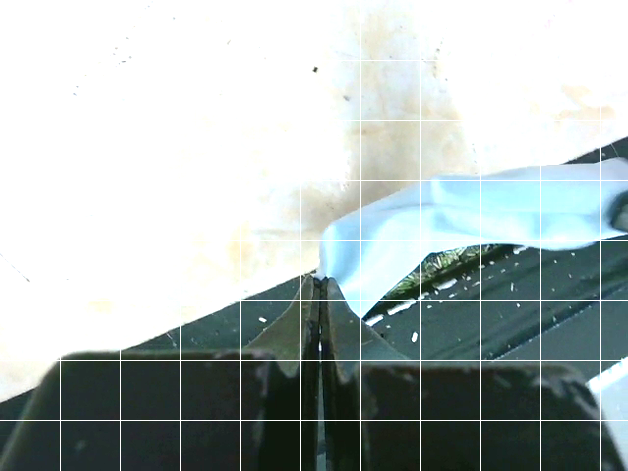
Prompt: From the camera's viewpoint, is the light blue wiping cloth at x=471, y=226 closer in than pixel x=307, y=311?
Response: Nope.

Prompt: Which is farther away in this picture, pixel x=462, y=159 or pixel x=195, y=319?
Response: pixel x=462, y=159

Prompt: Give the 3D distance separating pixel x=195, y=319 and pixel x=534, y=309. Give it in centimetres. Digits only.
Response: 22.3

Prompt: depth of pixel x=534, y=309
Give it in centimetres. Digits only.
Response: 26.3

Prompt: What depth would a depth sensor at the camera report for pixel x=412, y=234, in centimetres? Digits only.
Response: 15.5

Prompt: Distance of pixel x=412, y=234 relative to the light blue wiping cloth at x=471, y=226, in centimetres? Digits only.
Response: 2.5

